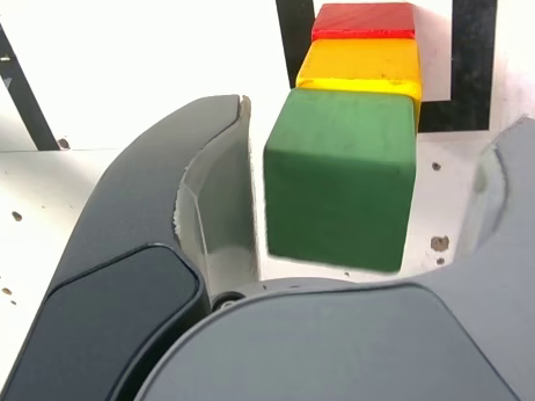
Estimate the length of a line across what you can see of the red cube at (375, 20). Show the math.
Actual span ≈ 4.0 cm
Opposite edges: (313, 22), (414, 20)
Span in the image = √((414 − 313)² + (22 − 20)²) = 101 px
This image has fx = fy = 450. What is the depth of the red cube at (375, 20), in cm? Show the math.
Depth = focal length × actual span / span in the image = 450 × 4.0 / 101 = 17.8 cm
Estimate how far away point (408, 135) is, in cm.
11.7
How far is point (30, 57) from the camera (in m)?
0.279
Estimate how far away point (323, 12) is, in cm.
20.1
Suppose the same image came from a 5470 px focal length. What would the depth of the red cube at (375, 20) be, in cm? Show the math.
Depth = focal length × actual span / span in the image = 5470 × 4.0 / 101 = 216.6 cm
